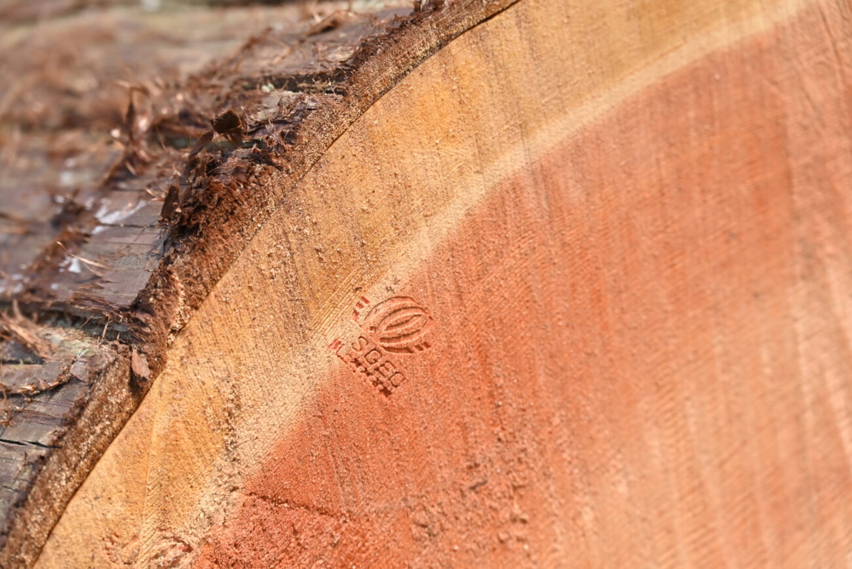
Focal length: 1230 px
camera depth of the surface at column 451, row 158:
372 mm
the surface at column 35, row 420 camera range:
322 mm
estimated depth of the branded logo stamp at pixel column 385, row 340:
366 mm
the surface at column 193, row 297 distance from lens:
330 mm
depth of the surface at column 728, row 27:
441 mm
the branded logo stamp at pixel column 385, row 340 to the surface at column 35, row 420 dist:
102 mm
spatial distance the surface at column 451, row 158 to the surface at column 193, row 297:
91 mm
